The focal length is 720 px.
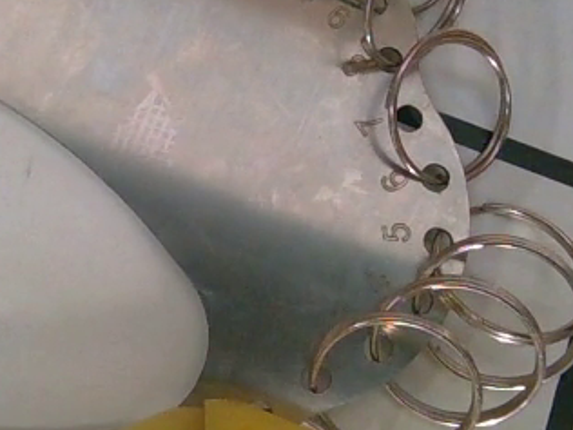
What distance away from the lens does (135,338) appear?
0.103 metres

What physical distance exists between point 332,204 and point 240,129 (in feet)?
0.059

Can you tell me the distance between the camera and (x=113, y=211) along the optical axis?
0.105 metres

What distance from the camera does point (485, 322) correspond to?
0.112 metres

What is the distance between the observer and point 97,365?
0.101 meters

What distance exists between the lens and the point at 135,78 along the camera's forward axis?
0.108m

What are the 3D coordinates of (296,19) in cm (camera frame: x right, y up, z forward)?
(0.1, 3.1, 11.3)

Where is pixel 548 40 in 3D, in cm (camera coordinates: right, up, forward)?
(4.2, 2.8, 12.1)

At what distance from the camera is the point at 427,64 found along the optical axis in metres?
0.117

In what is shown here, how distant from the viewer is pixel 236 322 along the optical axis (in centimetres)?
10.5

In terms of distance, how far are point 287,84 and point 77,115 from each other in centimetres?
3.3

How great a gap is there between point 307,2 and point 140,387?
0.211 feet

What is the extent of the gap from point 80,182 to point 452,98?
60mm

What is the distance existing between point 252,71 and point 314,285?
0.112 ft

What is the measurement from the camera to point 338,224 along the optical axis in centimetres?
11.0

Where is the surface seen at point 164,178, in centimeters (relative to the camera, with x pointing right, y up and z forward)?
(-1.9, 0.5, 10.7)

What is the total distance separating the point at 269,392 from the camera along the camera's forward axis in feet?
0.343
